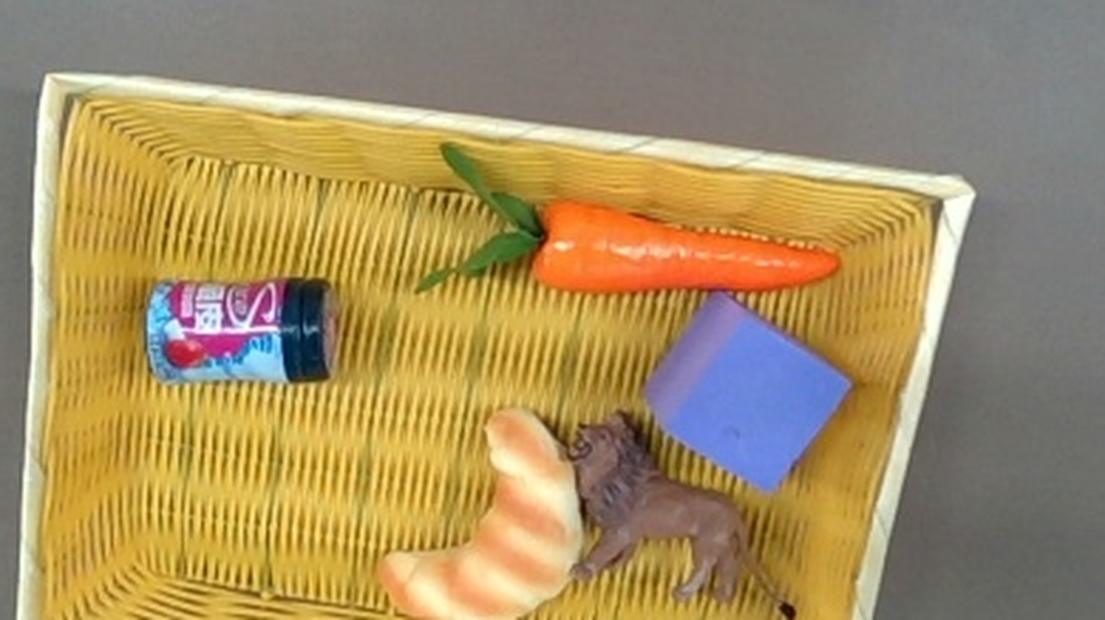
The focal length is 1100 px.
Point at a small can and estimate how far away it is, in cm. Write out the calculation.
Location: (273, 326)
Edge pixels: (148, 329), (335, 329)
Size in pixels = 335 - 148 = 187 px
True size: about 8.2 cm
Depth = focal length * true size / size in pixels = 1100 * 8.2 / 187 = 48.2 cm
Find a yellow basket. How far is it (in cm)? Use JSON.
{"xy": [211, 525], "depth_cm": 54.9}
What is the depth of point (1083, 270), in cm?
52.2
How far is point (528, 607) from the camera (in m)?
0.522
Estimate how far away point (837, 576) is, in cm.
50.1
